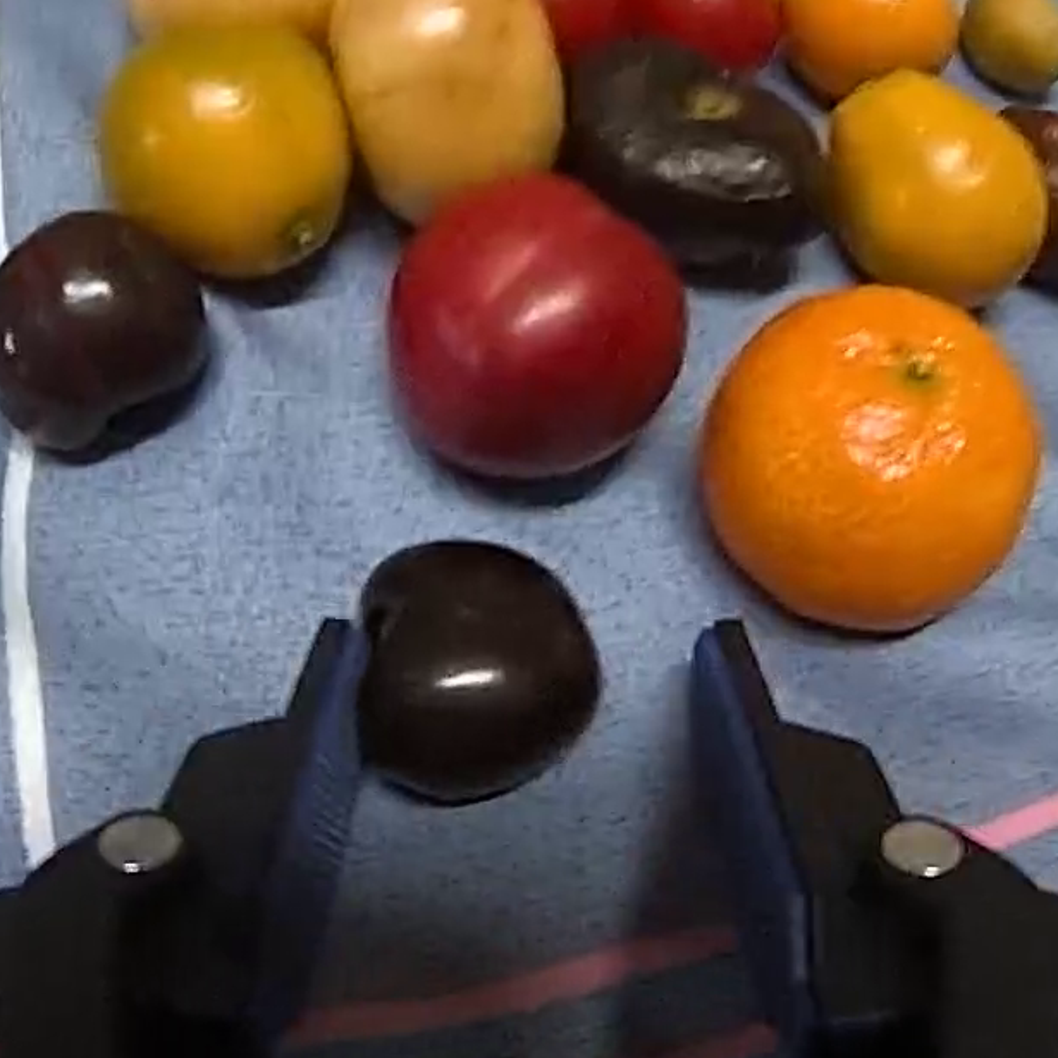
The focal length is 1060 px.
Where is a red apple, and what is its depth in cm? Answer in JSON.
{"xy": [532, 320], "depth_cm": 12.5}
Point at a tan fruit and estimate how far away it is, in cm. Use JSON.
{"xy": [437, 42], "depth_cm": 14.0}
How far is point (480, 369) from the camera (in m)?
0.125
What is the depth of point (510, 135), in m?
0.146
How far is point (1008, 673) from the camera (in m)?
0.135
